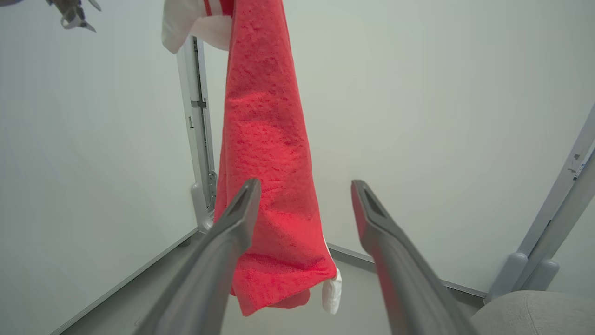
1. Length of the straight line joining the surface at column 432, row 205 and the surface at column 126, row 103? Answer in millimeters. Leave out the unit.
788
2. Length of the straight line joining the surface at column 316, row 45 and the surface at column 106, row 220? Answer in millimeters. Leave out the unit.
655
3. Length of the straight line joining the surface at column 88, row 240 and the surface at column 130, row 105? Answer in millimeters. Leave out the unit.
318
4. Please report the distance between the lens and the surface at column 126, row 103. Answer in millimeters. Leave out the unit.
506
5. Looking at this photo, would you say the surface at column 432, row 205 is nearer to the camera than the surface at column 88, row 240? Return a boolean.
False
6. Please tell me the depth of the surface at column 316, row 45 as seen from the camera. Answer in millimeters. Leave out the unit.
566
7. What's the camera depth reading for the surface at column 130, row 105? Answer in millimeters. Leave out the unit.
516
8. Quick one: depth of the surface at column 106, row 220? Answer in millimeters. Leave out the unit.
520
